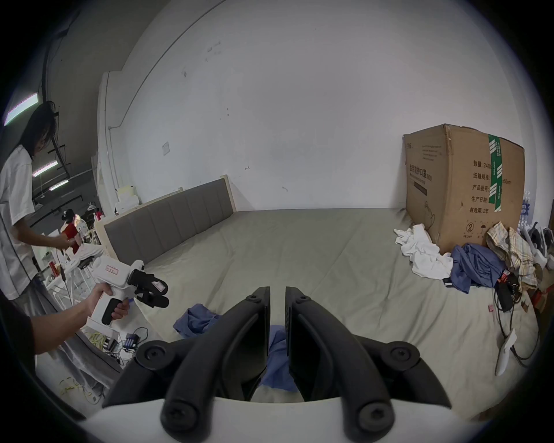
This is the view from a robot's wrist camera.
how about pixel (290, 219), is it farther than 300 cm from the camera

no

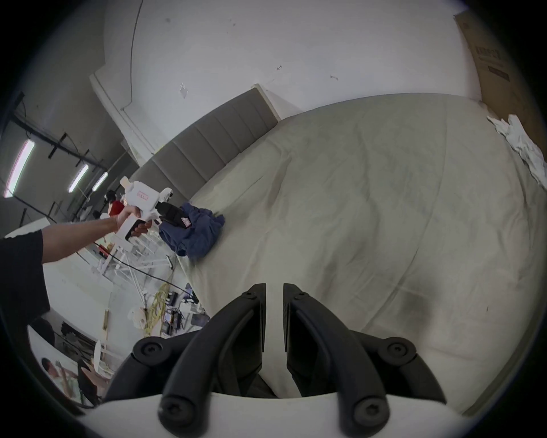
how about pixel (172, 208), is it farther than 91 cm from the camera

no

